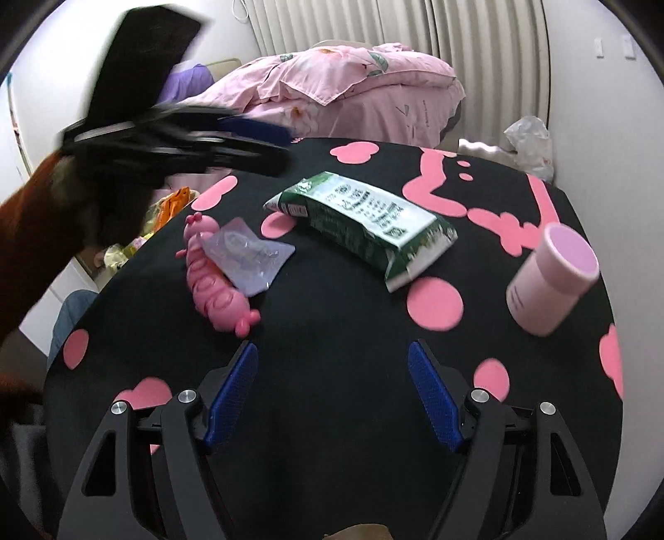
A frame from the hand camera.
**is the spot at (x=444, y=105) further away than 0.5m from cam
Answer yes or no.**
yes

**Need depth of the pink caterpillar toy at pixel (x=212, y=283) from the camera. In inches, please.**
about 6.7in

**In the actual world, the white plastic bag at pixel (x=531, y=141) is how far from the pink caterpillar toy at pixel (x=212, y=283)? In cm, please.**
about 175.4cm

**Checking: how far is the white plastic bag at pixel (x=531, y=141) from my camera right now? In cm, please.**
about 102.5cm

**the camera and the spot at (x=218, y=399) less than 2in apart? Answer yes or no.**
no

